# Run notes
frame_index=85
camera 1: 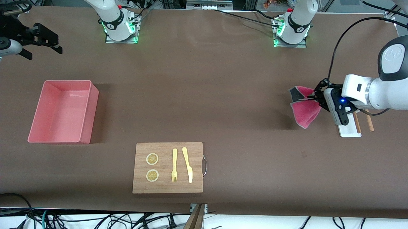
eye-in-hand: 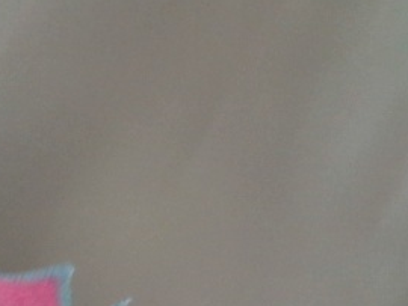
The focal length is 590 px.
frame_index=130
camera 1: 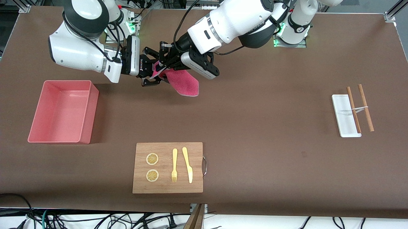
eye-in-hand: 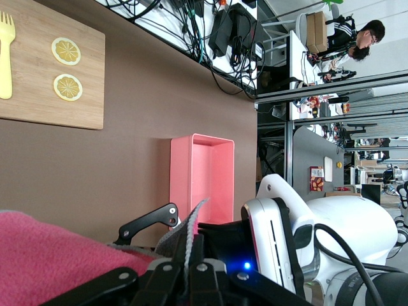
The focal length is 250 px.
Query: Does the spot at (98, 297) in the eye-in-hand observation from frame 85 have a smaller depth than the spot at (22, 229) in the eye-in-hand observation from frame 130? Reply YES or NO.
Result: NO
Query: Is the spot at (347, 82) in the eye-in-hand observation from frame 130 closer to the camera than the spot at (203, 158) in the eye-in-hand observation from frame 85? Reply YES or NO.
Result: NO
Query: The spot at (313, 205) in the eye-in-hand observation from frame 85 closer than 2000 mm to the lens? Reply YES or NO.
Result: YES
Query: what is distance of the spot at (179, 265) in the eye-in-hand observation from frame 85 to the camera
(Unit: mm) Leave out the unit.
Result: 550
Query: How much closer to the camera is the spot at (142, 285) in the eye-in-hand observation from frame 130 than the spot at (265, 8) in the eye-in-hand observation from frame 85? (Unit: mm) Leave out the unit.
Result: 535
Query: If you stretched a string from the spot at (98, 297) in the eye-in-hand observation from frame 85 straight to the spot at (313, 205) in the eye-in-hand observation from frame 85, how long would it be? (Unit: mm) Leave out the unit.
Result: 272
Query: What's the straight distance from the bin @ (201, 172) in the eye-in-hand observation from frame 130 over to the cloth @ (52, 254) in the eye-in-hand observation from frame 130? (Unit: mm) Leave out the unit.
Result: 820
